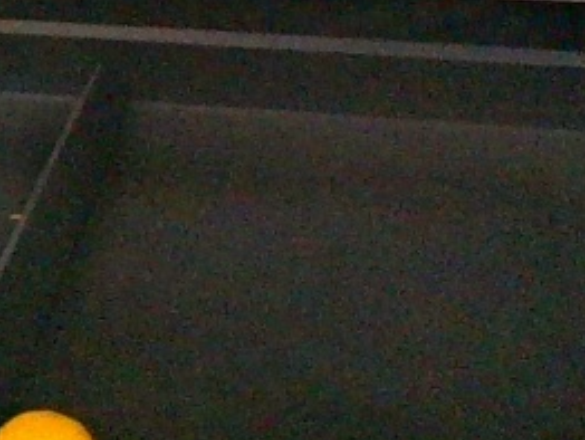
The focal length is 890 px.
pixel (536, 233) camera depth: 749 millimetres
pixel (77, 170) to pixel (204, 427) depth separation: 148 millimetres
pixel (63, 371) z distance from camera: 604 millimetres
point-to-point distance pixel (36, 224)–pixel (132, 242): 97 millimetres
